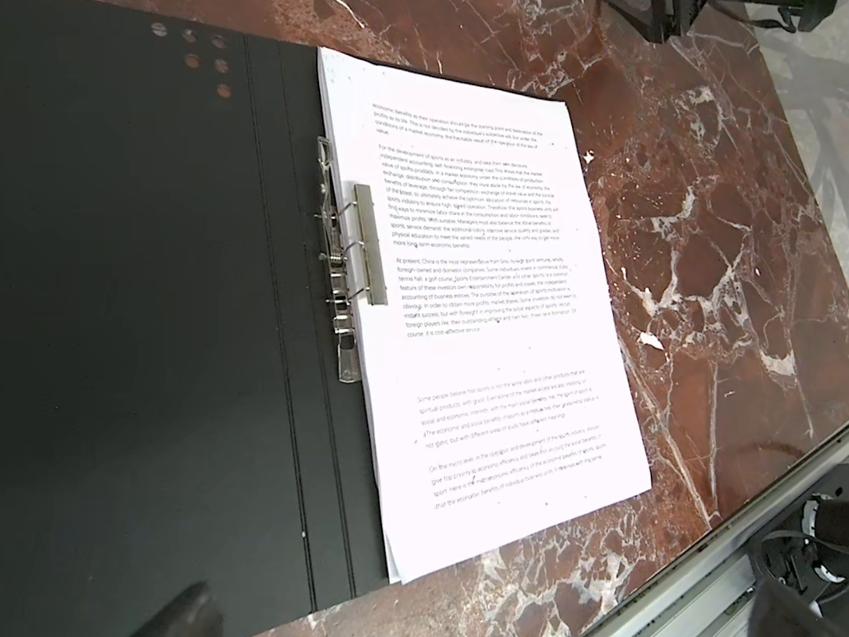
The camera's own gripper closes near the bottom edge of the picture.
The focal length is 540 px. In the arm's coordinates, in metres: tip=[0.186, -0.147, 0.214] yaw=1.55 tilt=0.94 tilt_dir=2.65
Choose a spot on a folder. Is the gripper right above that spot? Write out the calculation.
Folder: pixel (14, 246)
Where the gripper would land: (252, 549)
Gap right in the picture ≈ -0.116 m
Gap up in the picture ≈ 0.121 m
Picture right, in the arm's axes = (cos(yaw), sin(yaw)) = (cos(1.55), sin(1.55)) = (0.021, 1.000)
Picture up, in the arm's axes = (-sin(yaw), cos(yaw)) = (-1.000, 0.021)
Move = gap right * picture right + gap up * picture up = -0.116 * (0.021, 1.000) + 0.121 * (-1.000, 0.021) = (-0.123, -0.113) m
New position = tip + move = (0.186, -0.147) + (-0.123, -0.113) = (0.063, -0.260) m
Length of the move = sqrt((-0.123)^2 + (-0.113)^2) = 0.167 m
Lined up (within 0.02 m)? 0.167 >= 0.02, so no
